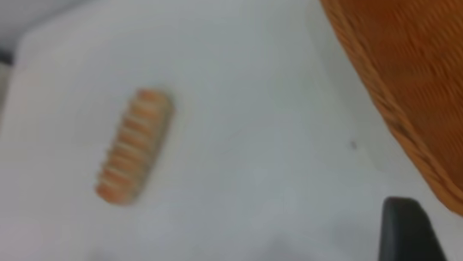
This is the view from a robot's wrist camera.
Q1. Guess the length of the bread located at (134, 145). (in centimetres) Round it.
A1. 14

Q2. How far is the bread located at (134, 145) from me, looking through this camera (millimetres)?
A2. 593

